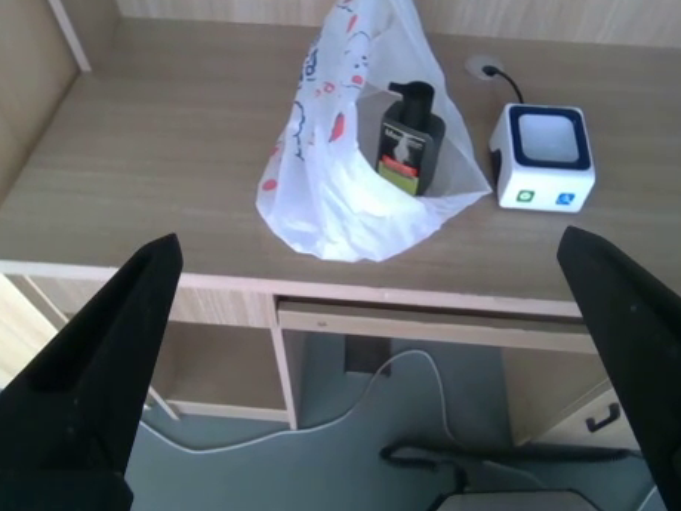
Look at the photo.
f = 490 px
Point (138, 480): less than 200 centimetres from camera? Answer in JSON. -> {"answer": true}
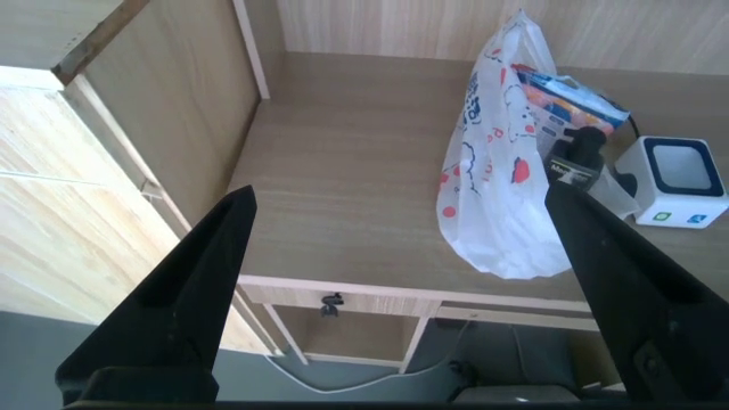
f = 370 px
Point (429, 139): less than 100 centimetres from camera? Answer in JSON. -> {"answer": true}
